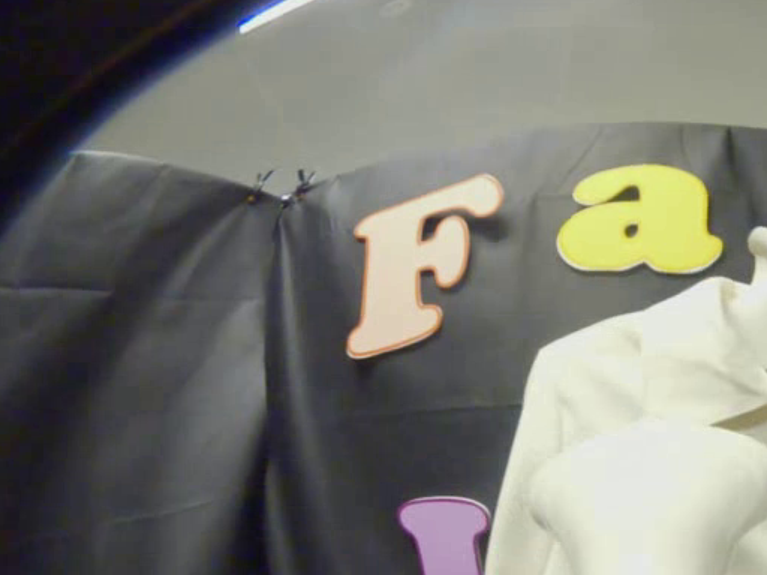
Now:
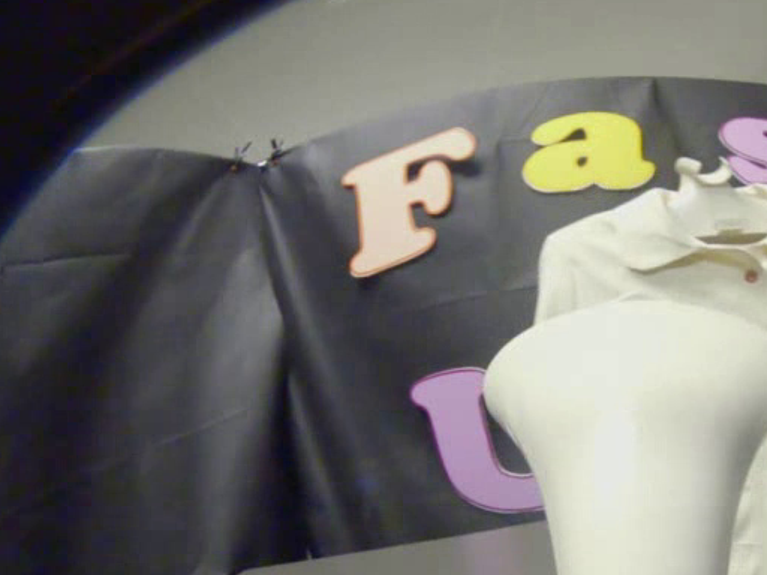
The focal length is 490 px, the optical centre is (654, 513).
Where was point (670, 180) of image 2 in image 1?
[740, 264]
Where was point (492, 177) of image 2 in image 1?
[521, 243]
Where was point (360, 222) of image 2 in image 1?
[364, 287]
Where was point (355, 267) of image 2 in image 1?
[352, 344]
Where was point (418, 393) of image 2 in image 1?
[408, 516]
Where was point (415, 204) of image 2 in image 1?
[425, 271]
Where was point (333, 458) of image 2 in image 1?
[307, 573]
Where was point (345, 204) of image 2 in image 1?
[353, 261]
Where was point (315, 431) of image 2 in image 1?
[288, 539]
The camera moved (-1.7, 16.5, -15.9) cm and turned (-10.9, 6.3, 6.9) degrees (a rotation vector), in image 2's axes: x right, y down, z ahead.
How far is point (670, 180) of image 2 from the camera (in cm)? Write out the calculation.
Match in image 1: (740, 264)
Lens distortion: too large to triangulate
Estimated depth ≈ 66.2 cm
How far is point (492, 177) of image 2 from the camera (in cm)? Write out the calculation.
Match in image 1: (521, 243)
Lens distortion: too large to triangulate
Estimated depth ≈ 61.0 cm
